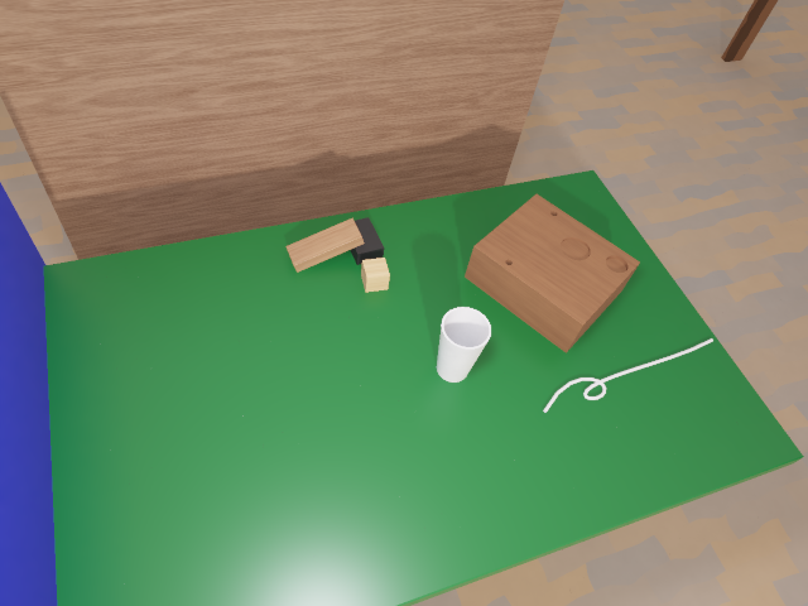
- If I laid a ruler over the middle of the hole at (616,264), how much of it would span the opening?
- 3.6 centimetres.
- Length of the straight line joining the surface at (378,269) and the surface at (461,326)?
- 17.4 centimetres.
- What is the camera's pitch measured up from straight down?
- 37 deg.
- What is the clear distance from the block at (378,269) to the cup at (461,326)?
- 14.3 centimetres.
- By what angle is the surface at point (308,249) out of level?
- 16 deg.
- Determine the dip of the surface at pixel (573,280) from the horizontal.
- 0 deg.
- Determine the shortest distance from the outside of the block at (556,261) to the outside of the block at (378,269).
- 13.3 centimetres.
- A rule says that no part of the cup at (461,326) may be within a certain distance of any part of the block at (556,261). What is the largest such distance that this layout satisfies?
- 11.9 centimetres.
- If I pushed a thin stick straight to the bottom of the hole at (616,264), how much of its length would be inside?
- 0.8 centimetres.
